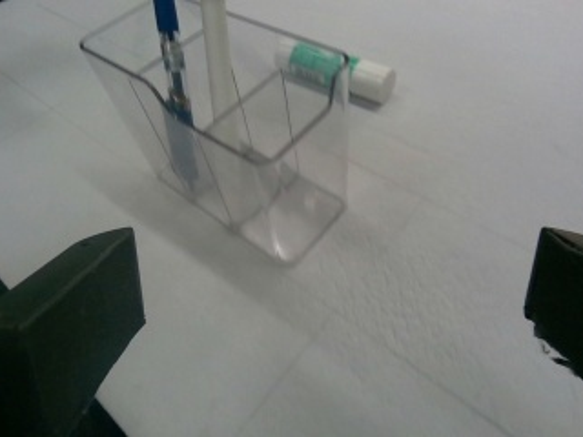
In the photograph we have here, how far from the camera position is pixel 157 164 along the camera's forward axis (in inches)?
9.98

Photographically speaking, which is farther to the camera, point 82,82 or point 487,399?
point 82,82

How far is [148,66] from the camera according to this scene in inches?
8.45

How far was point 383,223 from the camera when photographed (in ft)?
0.765

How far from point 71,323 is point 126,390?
0.499 ft

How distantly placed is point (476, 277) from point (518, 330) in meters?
0.032

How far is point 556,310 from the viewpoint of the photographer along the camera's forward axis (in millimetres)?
83

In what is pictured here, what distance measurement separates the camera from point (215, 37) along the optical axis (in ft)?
0.652

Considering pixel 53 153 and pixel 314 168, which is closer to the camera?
pixel 314 168

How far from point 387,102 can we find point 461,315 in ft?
0.552

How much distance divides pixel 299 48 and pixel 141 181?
6.08 inches

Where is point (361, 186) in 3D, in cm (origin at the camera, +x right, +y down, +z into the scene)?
(4.5, -2.0, 25.1)

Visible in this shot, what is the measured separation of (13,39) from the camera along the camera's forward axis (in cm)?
41.7

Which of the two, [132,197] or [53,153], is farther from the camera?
[53,153]

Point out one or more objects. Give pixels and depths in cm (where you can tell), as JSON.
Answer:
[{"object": "white pen", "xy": [214, 62], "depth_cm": 20.8}, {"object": "green label", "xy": [334, 68], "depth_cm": 17.2}, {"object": "clear plastic organizer", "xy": [288, 193]}, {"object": "blue pen", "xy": [175, 101]}]

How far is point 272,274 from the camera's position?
0.222 meters

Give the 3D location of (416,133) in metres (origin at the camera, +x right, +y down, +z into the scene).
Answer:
(0.086, -0.059, 0.273)

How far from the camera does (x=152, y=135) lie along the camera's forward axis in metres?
0.218
